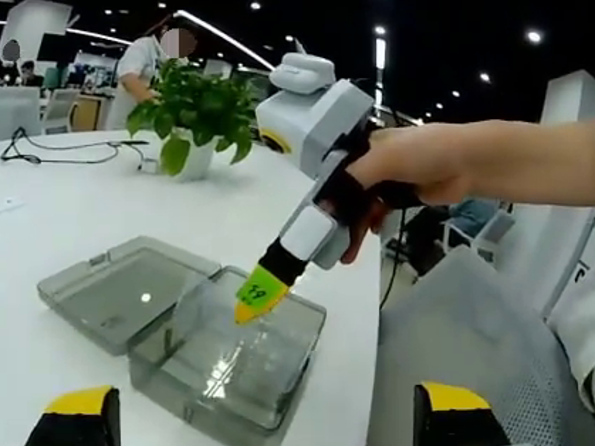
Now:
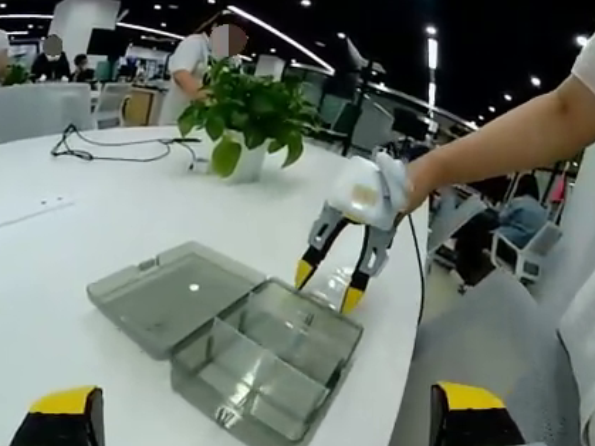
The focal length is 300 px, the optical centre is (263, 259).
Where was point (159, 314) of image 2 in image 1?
[114, 308]
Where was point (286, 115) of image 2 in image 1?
[234, 111]
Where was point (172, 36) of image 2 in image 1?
[121, 42]
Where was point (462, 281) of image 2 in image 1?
[415, 273]
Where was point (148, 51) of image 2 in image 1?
[97, 58]
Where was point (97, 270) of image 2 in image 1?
[47, 268]
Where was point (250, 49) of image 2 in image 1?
[198, 53]
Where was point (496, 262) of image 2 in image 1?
[448, 251]
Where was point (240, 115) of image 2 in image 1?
[189, 113]
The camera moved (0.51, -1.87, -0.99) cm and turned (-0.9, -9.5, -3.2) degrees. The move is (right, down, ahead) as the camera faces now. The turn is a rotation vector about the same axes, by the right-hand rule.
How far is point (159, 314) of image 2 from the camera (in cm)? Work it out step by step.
In image 1: (114, 308)
Lens distortion: too large to triangulate
Depth ≈ 26.2 cm
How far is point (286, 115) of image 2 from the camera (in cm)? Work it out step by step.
In image 1: (234, 111)
Lens distortion: too large to triangulate
Depth ≈ 63.3 cm
